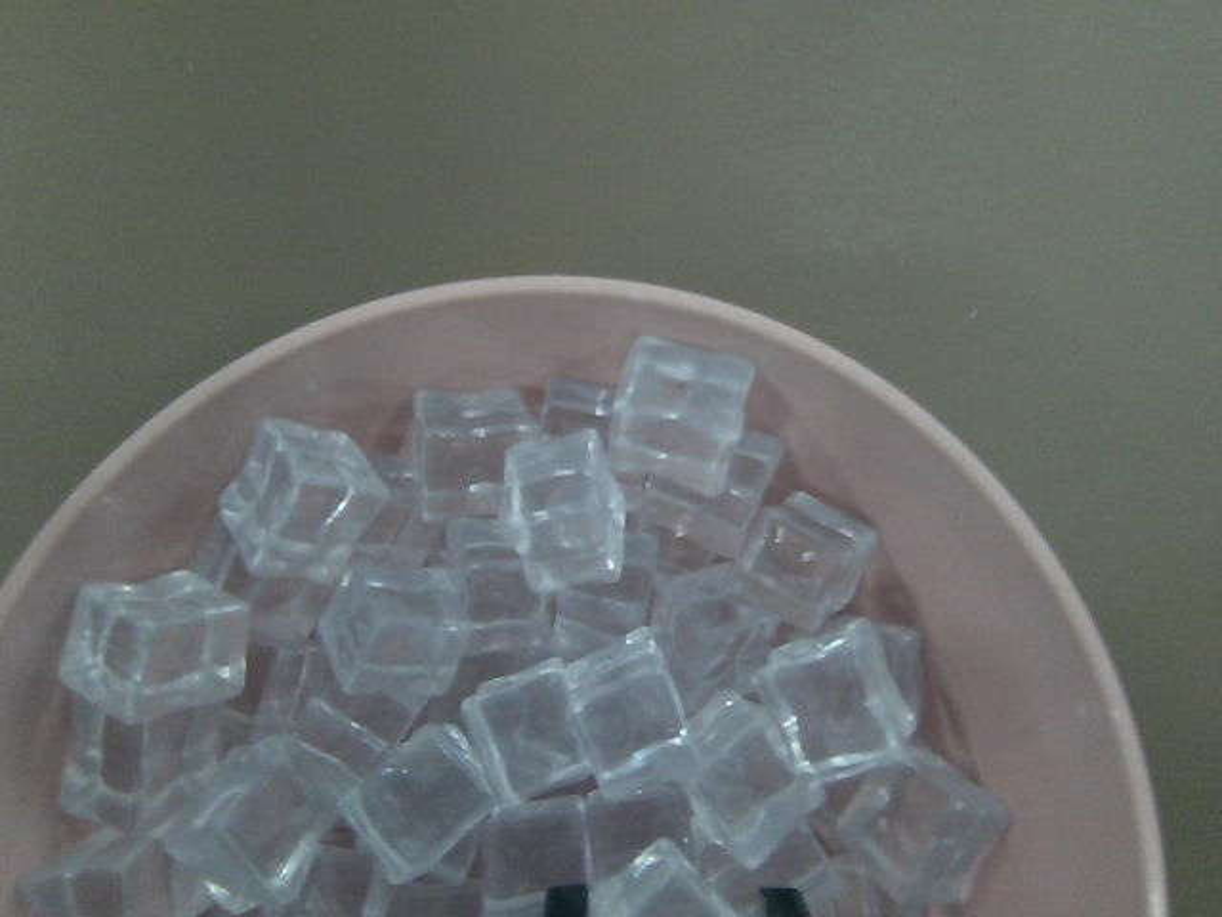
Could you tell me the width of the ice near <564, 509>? 2.4 cm.
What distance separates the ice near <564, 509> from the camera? 17.7 cm.
